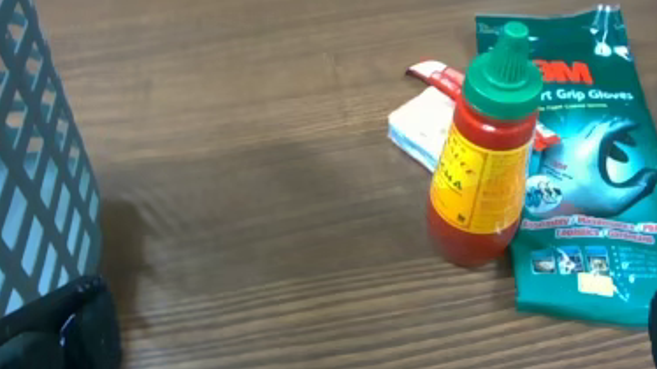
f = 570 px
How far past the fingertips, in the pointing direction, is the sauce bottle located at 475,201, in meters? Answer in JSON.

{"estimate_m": 0.203}

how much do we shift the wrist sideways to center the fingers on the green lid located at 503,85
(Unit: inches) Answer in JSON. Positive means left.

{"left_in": -2.2}

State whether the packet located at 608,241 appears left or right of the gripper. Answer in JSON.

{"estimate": "right"}

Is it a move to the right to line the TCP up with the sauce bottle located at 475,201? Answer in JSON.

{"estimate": true}

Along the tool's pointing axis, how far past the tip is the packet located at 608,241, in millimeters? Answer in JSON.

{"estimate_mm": 229}

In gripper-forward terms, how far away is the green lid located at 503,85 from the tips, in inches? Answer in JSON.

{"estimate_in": 7.5}

